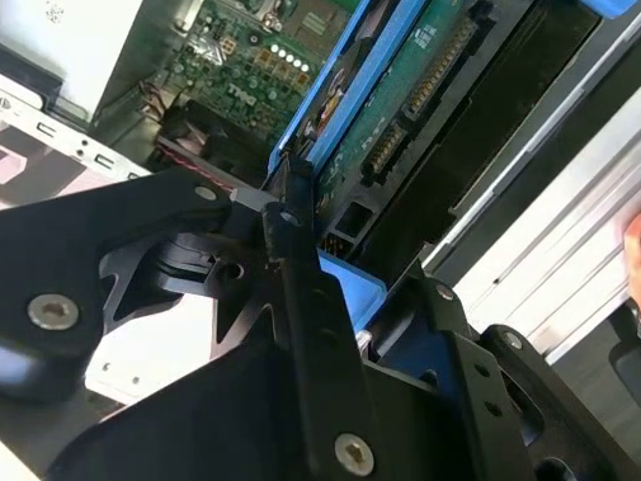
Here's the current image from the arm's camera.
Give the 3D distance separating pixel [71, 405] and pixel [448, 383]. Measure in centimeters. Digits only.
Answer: 6.4
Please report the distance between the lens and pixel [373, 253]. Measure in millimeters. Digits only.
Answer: 137
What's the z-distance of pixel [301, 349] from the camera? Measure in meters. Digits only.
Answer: 0.078
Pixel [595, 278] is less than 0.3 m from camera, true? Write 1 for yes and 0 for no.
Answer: 0
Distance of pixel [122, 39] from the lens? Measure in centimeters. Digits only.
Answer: 28.3
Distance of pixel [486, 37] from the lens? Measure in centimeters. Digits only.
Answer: 11.3
